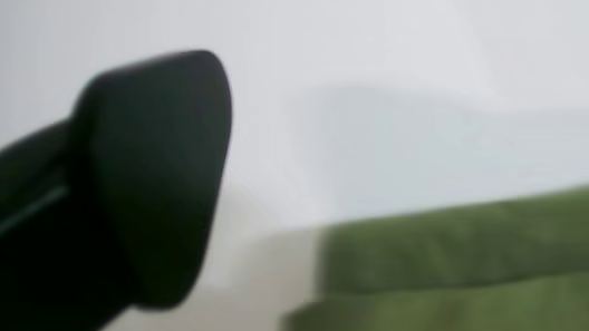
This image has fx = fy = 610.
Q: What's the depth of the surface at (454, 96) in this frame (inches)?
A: The depth is 9.0 inches.
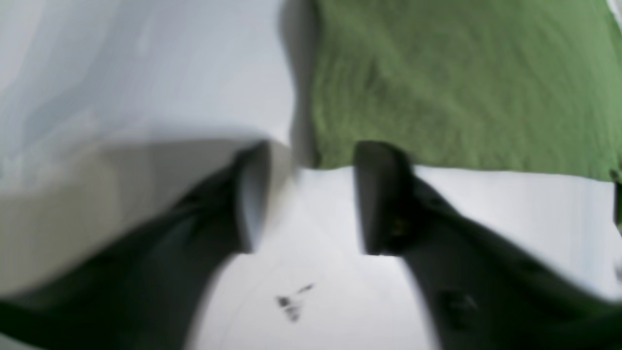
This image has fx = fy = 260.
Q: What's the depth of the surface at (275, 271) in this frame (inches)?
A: The depth is 4.6 inches.
